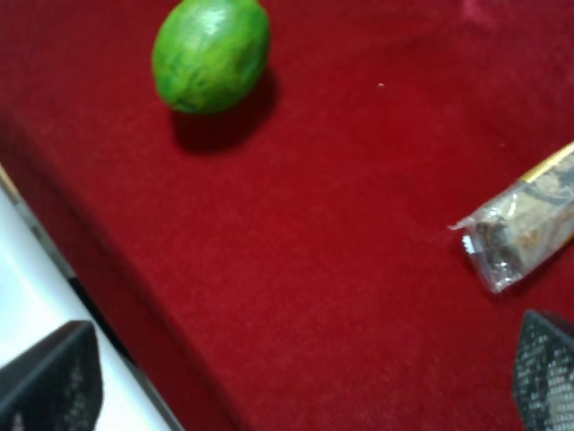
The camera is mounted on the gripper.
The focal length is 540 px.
How far are the fingers' ends from the green fruit at (212, 42)?
approx 24.2cm
